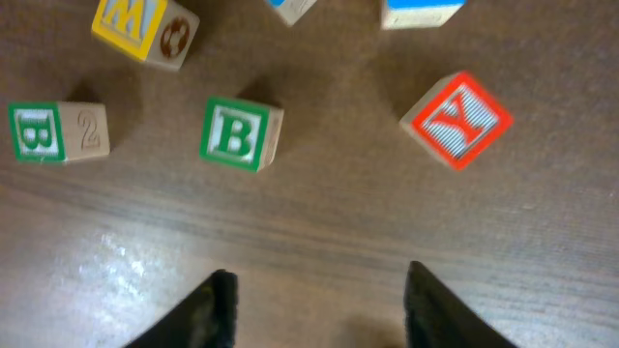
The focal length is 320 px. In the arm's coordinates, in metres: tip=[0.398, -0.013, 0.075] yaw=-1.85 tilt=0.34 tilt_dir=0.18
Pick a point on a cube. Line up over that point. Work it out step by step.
Cube: pixel (242, 122)
Going straight down, the gripper lands at: (331, 212)
Gap right in the picture ≈ -0.039 m
Gap up in the picture ≈ 0.048 m
Picture right, in the arm's axes = (cos(yaw), sin(yaw)) = (cos(-1.85), sin(-1.85)) = (-0.276, -0.961)
Picture up, in the arm's axes = (-sin(yaw), cos(yaw)) = (0.961, -0.276)
Move = gap right × picture right + gap up × picture up = -0.039 × (-0.276, -0.961) + 0.048 × (0.961, -0.276) = (0.057, 0.024) m
New position = tip + move = (0.398, -0.013) + (0.057, 0.024) = (0.455, 0.011) m
Distance to move = √(0.057² + 0.024²) = 0.062 m
Lined up to begin with (within 0.02 m)? 0.062 ≥ 0.02, so no
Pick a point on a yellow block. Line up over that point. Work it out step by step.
Yellow block: pixel (114, 25)
Going straight down, the gripper lands at: (331, 212)
Gap right in the picture ≈ -0.099 m
Gap up in the picture ≈ 0.092 m
Picture right, in the arm's axes = (cos(yaw), sin(yaw)) = (cos(-1.85), sin(-1.85)) = (-0.276, -0.961)
Picture up, in the arm's axes = (-sin(yaw), cos(yaw)) = (0.961, -0.276)
Move = gap right × picture right + gap up × picture up = -0.099 × (-0.276, -0.961) + 0.092 × (0.961, -0.276) = (0.116, 0.070) m
New position = tip + move = (0.398, -0.013) + (0.116, 0.070) = (0.514, 0.057) m
Distance to move = √(0.116² + 0.070²) = 0.135 m
Lined up to begin with (within 0.02 m)? 0.135 ≥ 0.02, so no
